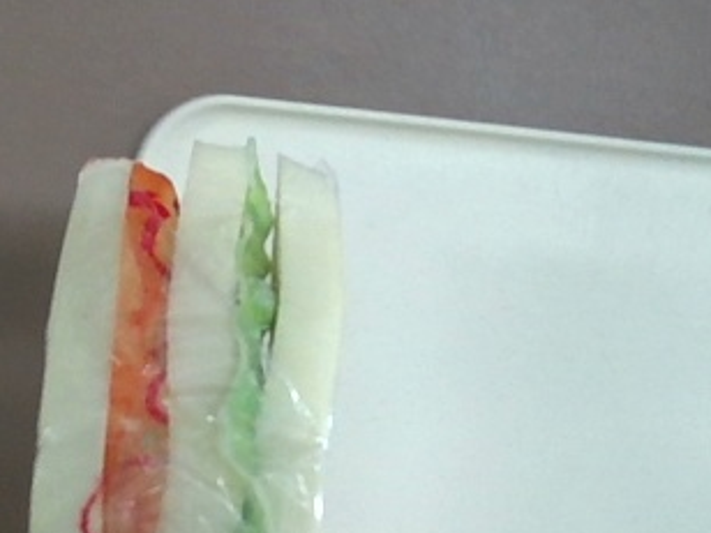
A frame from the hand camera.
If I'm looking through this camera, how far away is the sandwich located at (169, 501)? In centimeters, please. 12
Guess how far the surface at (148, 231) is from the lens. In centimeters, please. 14
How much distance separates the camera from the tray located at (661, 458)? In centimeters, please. 39
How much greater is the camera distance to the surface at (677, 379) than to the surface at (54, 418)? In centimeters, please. 26
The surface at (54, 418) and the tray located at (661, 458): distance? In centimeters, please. 32
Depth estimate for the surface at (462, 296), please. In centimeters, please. 37
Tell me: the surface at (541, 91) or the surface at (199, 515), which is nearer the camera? surface at (199, 515)
